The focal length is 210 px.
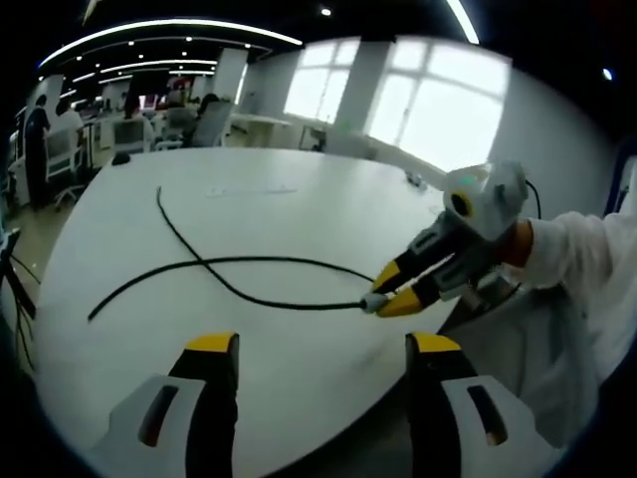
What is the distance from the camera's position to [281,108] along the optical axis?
3.89 metres

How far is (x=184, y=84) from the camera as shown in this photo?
3959 millimetres

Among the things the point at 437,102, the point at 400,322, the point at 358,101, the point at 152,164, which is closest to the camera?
the point at 400,322

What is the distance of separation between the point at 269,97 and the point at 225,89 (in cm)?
119.8

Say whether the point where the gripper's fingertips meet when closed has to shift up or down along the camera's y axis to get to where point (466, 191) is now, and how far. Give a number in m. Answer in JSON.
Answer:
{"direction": "up", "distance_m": 0.099}

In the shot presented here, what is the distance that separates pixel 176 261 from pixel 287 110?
447.1cm

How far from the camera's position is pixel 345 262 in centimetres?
43.3

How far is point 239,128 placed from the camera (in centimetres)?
457.7

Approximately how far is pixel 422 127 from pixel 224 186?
2.45 m

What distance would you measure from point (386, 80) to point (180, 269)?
3.17 m

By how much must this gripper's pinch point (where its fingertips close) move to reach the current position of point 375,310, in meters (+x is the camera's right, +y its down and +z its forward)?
(0.054, 0.015, 0.091)

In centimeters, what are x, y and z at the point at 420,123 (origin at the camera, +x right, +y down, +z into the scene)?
(121.7, -141.2, 207.0)

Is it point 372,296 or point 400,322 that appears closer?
point 372,296

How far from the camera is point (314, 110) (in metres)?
3.24

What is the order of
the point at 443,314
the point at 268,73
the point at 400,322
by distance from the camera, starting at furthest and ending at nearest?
the point at 268,73 > the point at 443,314 > the point at 400,322

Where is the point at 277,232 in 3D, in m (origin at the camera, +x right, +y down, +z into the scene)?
(-0.096, -0.016, 0.456)

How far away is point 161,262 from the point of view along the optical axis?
283 millimetres

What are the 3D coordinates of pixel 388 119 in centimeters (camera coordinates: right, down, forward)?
(91.0, -160.6, 238.3)

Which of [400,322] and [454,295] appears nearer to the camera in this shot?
[454,295]

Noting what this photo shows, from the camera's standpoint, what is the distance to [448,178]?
162mm

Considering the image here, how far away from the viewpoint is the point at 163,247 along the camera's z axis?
311mm

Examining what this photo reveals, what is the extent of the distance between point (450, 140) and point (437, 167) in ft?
1.22

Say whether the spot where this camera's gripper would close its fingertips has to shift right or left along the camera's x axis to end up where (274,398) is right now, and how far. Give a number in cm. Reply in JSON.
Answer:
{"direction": "left", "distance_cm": 5.5}

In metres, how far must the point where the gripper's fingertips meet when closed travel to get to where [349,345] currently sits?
0.18

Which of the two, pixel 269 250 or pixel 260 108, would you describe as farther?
pixel 260 108

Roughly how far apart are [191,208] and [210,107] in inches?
47.24

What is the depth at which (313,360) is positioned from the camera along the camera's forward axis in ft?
0.77
